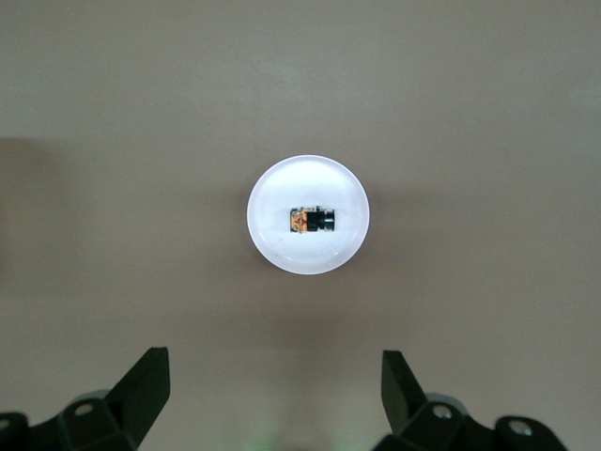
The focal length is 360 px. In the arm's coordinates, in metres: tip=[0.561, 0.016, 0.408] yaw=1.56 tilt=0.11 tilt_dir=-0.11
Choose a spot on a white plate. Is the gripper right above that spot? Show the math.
White plate: at (305, 180)
Going straight down, the gripper lands at: (295, 209)
Gap right in the image ≈ 0.015 m
Gap up in the image ≈ 0.042 m
Image right, in the arm's axes = (cos(yaw), sin(yaw)) = (cos(1.56), sin(1.56)) = (0.011, 1.000)
Image up, in the arm's axes = (-sin(yaw), cos(yaw)) = (-1.000, 0.011)
Move = gap right × image right + gap up × image up = 0.015 × (0.011, 1.000) + 0.042 × (-1.000, 0.011) = (-0.042, 0.015) m
Goal = tip + move = (0.561, 0.016) + (-0.042, 0.015) = (0.519, 0.031) m
Distance to move = √((-0.042)² + 0.015²) = 0.045 m
Lined up (within 0.02 m)? 0.045 ≥ 0.02, so no
